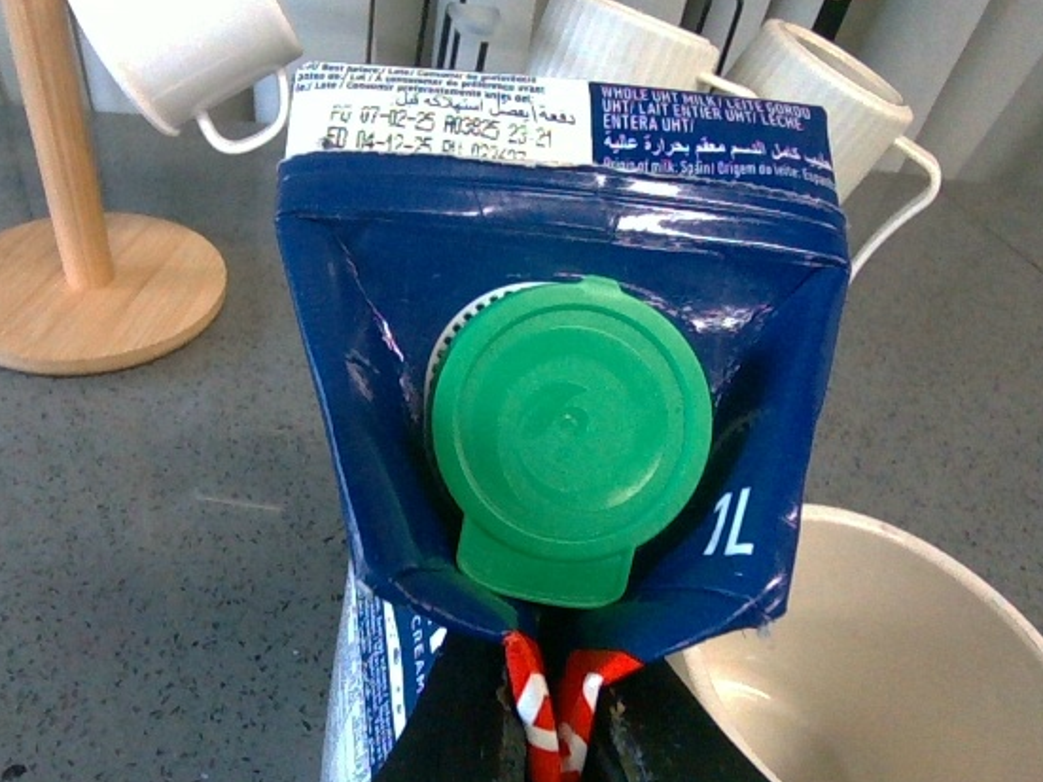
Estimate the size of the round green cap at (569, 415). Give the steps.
True span ≈ 3.4 cm
Edges: (540, 285), (611, 602)
Apparent span = √((611 − 540)² + (602 − 285)²) = 325 px
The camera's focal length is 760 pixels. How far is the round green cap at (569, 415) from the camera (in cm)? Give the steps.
Depth = focal length × true span / apparent span = 760 × 3.4 / 325 = 8.0 cm
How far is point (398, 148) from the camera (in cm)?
8.8
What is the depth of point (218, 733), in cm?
22.0
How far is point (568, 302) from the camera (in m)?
0.078
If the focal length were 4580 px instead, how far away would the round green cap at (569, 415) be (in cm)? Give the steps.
Depth = focal length × true span / apparent span = 4580 × 3.4 / 325 = 47.9 cm
